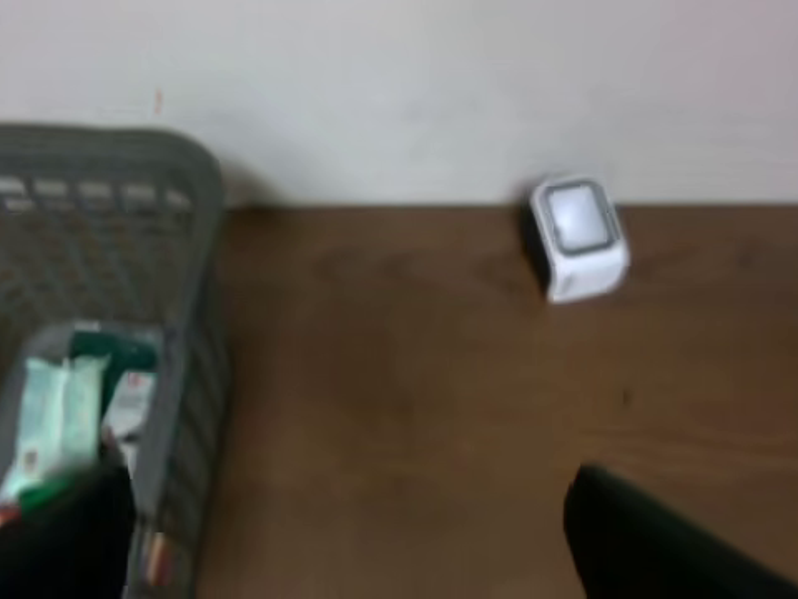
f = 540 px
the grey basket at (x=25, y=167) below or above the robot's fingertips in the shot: above
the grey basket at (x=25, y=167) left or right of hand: left
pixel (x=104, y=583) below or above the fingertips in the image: below
